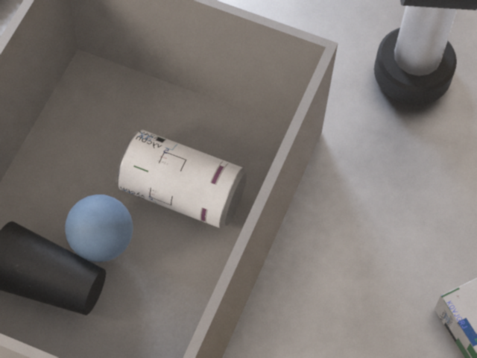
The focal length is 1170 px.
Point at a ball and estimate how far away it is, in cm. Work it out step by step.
Location: (98, 228)
Edges: (69, 213), (128, 242)
Size in pixels = √((128 - 69)² + (242 - 213)²) = 66 px
True size ≈ 6.4 cm
Distance from the camera = focal length × true size / size in pixels = 1170 × 6.4 / 66 = 113.5 cm
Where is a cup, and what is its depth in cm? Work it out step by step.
Location: (47, 271)
Edges: (32, 299), (58, 245)
Size in pixels = √((58 - 32)² + (299 - 245)²) = 60 px
True size ≈ 5.7 cm
Distance from the camera = focal length × true size / size in pixels = 1170 × 5.7 / 60 = 111.2 cm
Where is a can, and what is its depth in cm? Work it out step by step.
Location: (180, 178)
Edges: (121, 156), (239, 200)
Size in pixels = √((239 - 121)² + (200 - 156)²) = 126 px
True size ≈ 13.0 cm
Distance from the camera = focal length × true size / size in pixels = 1170 × 13.0 / 126 = 120.7 cm
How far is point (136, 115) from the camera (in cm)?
127.8
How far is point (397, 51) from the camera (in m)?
1.269
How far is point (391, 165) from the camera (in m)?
1.261
